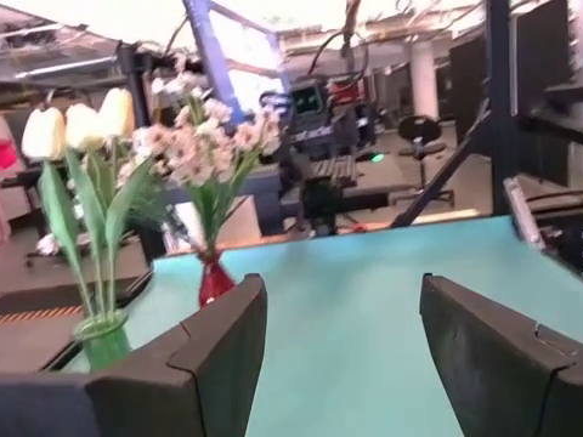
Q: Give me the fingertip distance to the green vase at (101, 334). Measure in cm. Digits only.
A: 31.7
